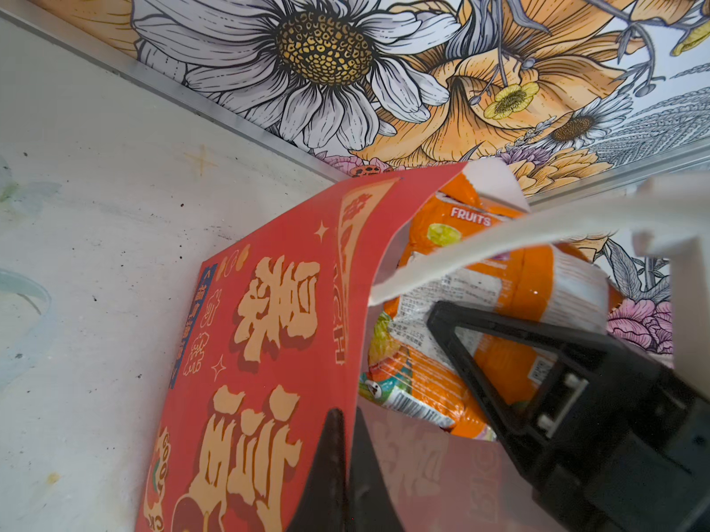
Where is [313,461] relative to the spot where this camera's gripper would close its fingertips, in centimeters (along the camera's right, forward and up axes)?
(-0.7, -2.1, 0.4)

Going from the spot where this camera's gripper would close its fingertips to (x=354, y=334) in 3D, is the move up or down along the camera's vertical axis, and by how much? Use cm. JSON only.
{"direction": "up", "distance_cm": 2.9}

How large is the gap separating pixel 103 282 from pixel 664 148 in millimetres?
820

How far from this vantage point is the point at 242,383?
14.2 cm

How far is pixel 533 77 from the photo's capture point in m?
0.366

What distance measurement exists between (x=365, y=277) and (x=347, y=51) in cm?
30.7

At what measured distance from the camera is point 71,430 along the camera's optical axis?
0.205 m

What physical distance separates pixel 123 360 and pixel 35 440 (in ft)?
0.200

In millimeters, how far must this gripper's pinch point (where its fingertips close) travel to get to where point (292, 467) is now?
22

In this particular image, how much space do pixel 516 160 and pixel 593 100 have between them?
0.133 meters

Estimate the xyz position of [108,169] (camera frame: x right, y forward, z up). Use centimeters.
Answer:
(-21.3, 25.1, 7.8)

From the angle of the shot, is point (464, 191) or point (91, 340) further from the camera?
point (91, 340)

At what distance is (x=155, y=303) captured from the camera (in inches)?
10.15

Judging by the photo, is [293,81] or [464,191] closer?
[464,191]

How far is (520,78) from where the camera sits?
0.366 m

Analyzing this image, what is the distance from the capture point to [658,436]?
10.3cm

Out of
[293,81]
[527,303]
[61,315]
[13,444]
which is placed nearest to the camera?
[527,303]

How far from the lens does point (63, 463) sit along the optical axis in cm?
19.9

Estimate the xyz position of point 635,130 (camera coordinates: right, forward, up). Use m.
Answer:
(0.442, 0.479, 0.200)

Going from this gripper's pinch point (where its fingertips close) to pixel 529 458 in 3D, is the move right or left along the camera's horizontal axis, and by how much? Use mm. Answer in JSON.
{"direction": "right", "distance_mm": 81}

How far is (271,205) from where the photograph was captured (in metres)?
0.374

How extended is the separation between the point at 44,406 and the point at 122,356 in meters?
0.049

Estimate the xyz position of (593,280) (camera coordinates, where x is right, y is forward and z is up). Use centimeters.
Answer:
(12.7, 16.3, -0.7)

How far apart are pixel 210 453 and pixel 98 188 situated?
0.227 m

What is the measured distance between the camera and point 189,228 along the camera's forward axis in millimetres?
293

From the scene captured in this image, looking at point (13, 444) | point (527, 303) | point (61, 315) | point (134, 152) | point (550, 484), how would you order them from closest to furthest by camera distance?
point (550, 484)
point (527, 303)
point (13, 444)
point (61, 315)
point (134, 152)

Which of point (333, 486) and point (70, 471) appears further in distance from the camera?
point (70, 471)
